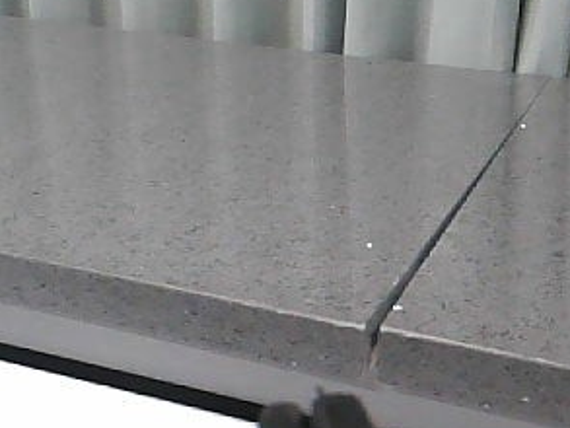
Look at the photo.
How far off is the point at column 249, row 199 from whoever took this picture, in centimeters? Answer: Roughly 75.5 centimeters from the viewpoint.
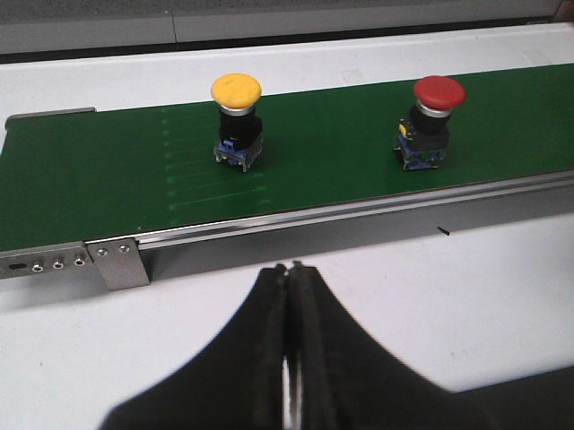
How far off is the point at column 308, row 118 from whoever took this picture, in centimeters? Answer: Roughly 42.5 centimeters from the viewpoint.
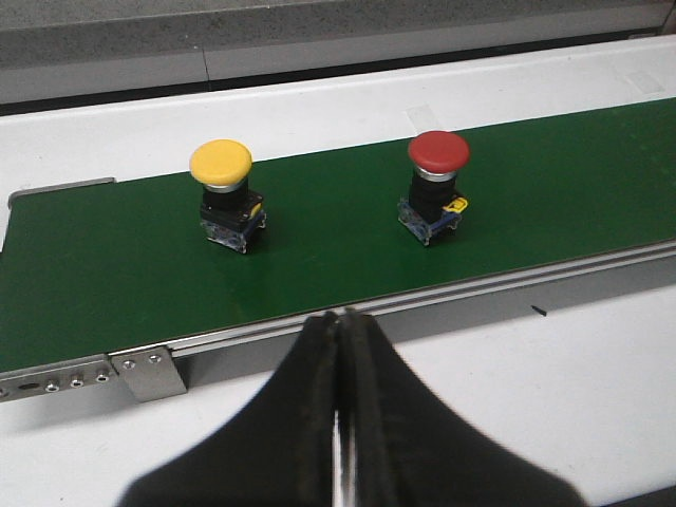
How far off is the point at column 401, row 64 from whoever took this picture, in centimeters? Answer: Roughly 63.5 centimeters from the viewpoint.
